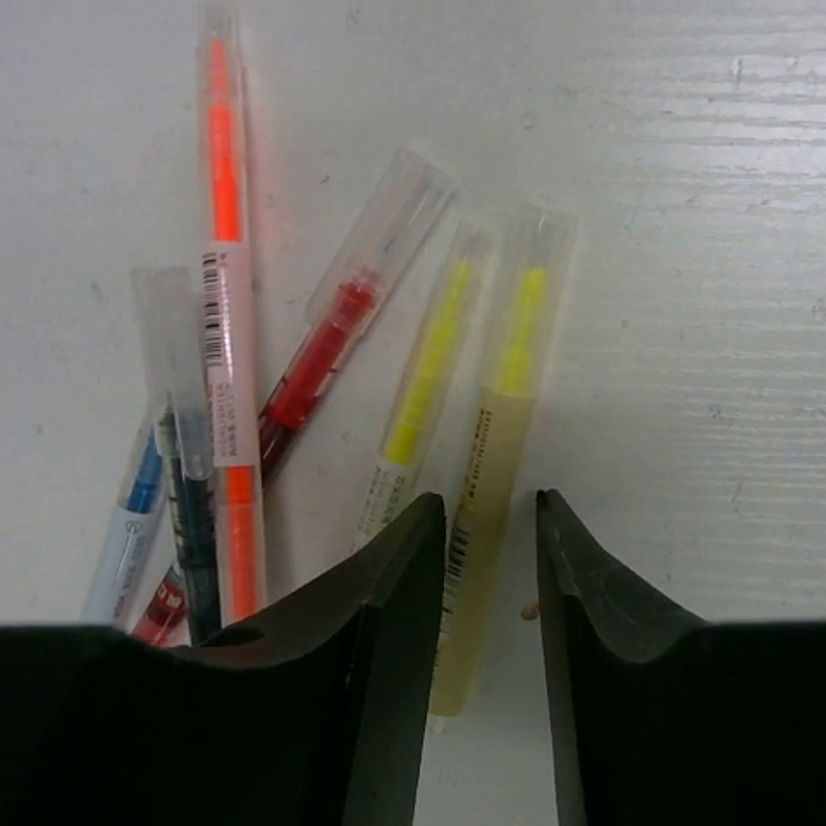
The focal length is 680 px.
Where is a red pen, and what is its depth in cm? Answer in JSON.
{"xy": [413, 193], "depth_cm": 14.7}
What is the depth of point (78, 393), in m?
0.17
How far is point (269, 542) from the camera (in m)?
0.17
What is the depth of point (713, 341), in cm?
14.0
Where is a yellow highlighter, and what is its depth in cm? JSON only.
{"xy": [542, 233], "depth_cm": 14.3}
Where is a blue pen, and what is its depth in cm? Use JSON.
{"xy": [135, 520], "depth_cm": 16.6}
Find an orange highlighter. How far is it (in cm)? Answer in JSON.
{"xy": [226, 265], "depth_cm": 14.9}
